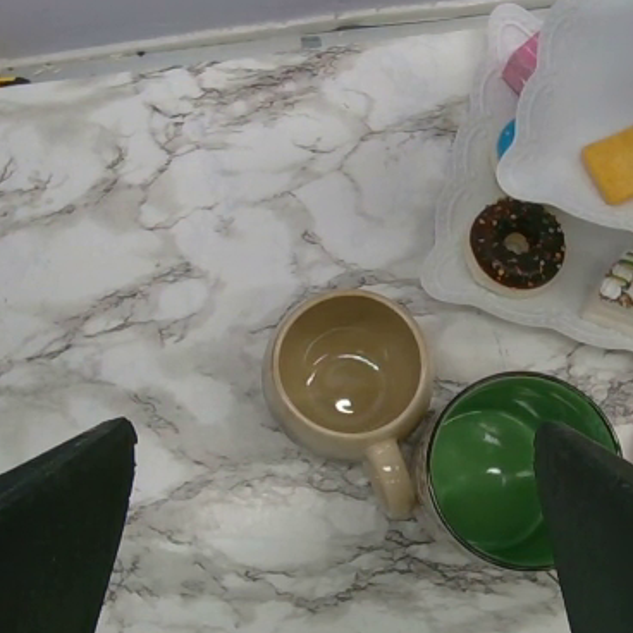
> If the beige mug at [348, 381] rolls and bumps the green-inside mug at [473, 454], does the green-inside mug at [473, 454] get pushed left or right as the camera sees it?
[a] left
[b] right
b
> Looking from the camera, should the label 'the green-inside mug at [473, 454] is on the left of the beige mug at [348, 381]' be rejected?
[a] no
[b] yes
b
